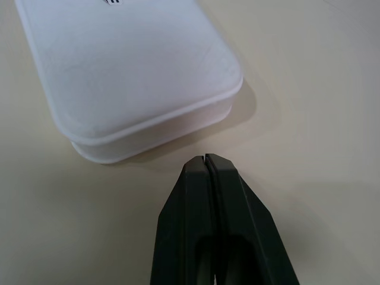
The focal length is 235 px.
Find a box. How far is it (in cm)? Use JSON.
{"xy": [131, 71], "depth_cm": 9.1}
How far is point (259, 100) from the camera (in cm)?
12.5
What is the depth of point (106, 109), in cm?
8.3
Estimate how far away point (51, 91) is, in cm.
8.5
